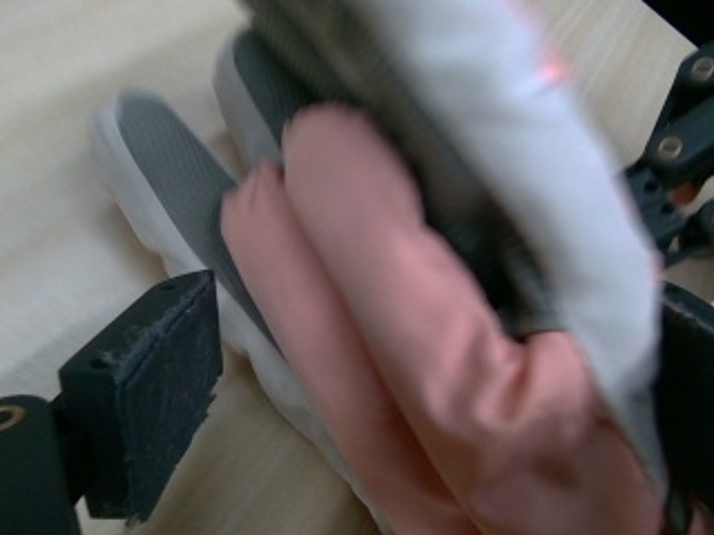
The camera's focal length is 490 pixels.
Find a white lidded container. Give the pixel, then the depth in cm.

Not in this picture

Tell me if the pink glove seen at column 396, row 324 is nearer to the camera than 10 centimetres.

Yes

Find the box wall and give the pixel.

Not in the image

